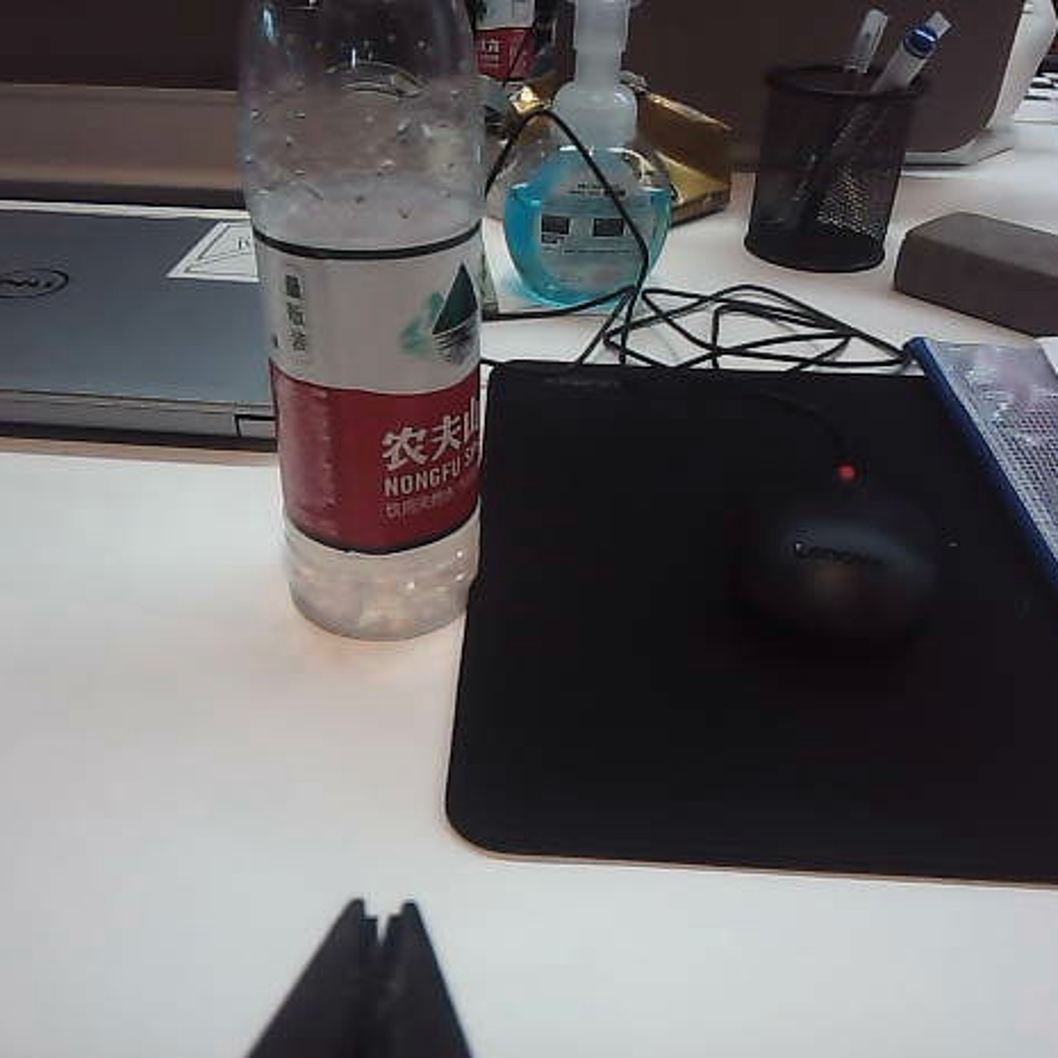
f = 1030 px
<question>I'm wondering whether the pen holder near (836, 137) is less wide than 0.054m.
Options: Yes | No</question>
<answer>No</answer>
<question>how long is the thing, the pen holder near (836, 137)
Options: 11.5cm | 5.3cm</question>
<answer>11.5cm</answer>
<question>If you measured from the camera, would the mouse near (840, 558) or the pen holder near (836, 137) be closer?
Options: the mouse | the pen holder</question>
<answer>the mouse</answer>
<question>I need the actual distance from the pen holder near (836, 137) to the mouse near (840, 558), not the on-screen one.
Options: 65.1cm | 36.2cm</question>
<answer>36.2cm</answer>
